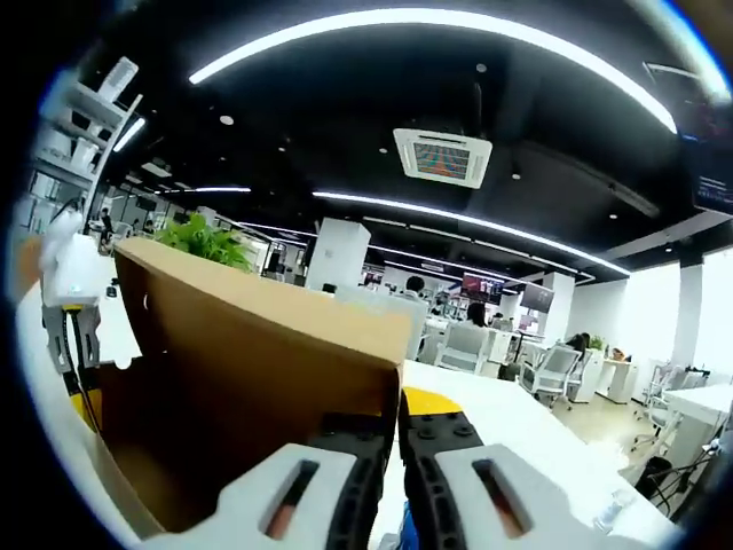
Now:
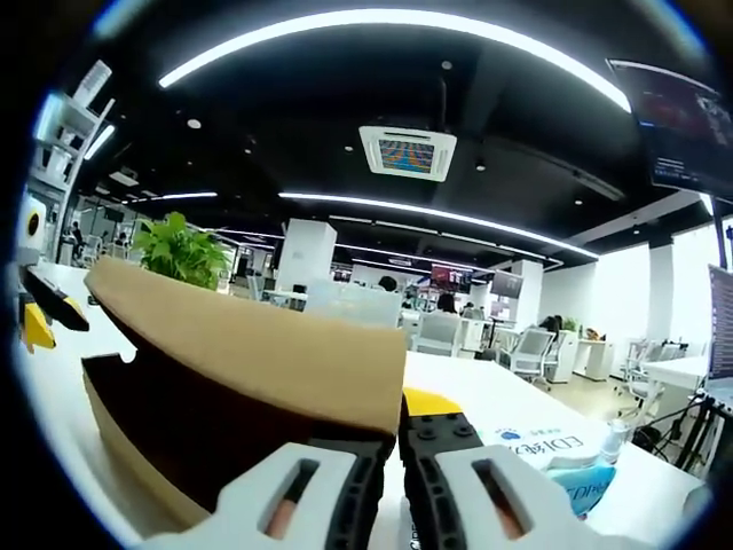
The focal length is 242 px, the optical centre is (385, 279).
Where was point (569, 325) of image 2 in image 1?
[596, 344]
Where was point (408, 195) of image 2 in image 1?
[442, 200]
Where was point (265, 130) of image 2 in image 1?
[298, 129]
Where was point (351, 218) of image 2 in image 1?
[384, 220]
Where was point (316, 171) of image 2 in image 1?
[350, 172]
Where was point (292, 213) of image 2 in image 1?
[326, 212]
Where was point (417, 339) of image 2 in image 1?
[442, 348]
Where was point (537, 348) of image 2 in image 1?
[562, 367]
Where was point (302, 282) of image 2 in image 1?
[333, 281]
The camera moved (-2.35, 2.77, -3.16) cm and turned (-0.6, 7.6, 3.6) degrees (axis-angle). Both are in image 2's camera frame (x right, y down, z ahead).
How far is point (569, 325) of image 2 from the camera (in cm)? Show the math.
Match in image 1: (596, 344)
Lens distortion: too large to triangulate
Depth ≈ 338.0 cm
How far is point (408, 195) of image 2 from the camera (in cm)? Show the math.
Match in image 1: (442, 200)
Lens distortion: small
With the camera's turn undone = (442, 200) rotated by (0.6, -7.6, -3.6) degrees = (404, 196)
Shift in x = 404 - 408 = -4 px, too small to triangulate
Depth ≈ 357.6 cm
